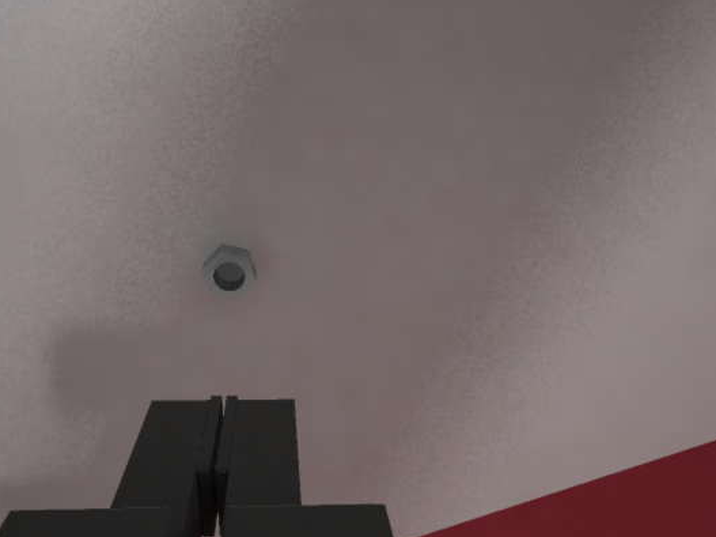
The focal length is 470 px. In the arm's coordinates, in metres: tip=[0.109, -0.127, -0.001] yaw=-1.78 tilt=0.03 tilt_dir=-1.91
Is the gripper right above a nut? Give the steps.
Nut: pixel (226, 286)
Going straight down, the gripper lands at: (239, 292)
Offset right in the image ≈ -0.004 m
Offset up in the image ≈ 0.000 m
Image right, in the arm's axes = (cos(yaw), sin(yaw)) = (cos(-1.78), sin(-1.78)) = (-0.208, -0.978)
Image up, in the arm's axes = (-sin(yaw), cos(yaw)) = (0.978, -0.208)
Move = offset right · image right + offset up · image up = -0.004 · (-0.208, -0.978) + 0.000 · (0.978, -0.208) = (0.001, 0.004) m
New position = tip + move = (0.109, -0.127) + (0.001, 0.004) = (0.110, -0.123) m
Length of the move = √(0.001² + 0.004²) = 0.004 m
Lined up (within 0.02 m)? 0.004 < 0.02, so yes
